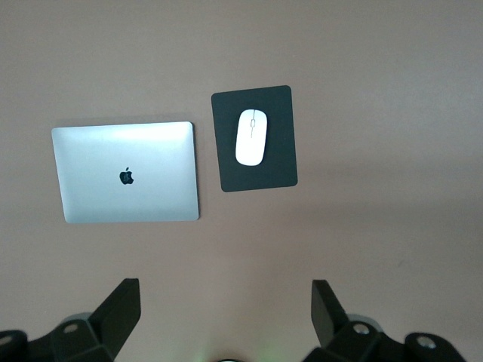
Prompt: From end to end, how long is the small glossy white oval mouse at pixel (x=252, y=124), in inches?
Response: 4.5 inches

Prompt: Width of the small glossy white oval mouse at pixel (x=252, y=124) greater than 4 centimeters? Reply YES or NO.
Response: YES

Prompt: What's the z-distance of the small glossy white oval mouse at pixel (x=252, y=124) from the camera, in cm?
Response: 59.6 centimeters

